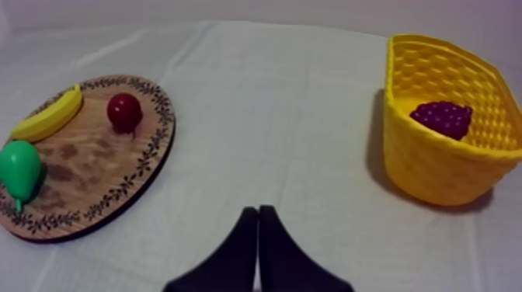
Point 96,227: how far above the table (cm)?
0.0
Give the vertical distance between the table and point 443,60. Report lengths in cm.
8.2
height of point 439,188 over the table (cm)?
3.8
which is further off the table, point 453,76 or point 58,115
point 453,76
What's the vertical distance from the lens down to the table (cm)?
26.0
